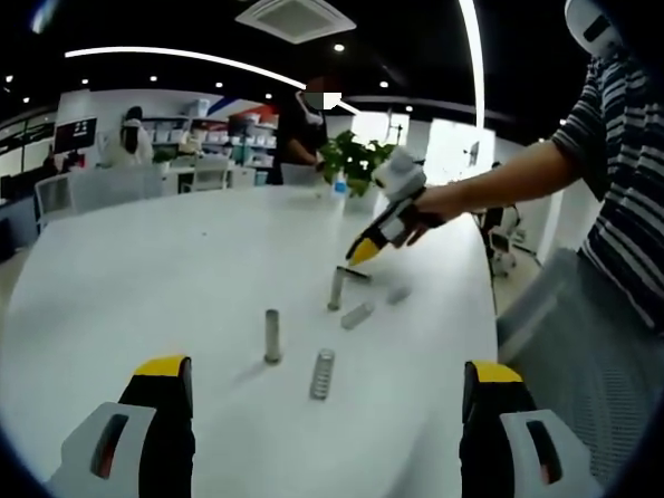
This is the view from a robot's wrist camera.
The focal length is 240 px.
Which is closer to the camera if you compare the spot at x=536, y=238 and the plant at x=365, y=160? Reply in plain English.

Going with the plant at x=365, y=160.

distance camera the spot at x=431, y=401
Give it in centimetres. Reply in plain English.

Estimated at 17 cm.

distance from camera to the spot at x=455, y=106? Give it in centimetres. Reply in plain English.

I'd say 344 cm.

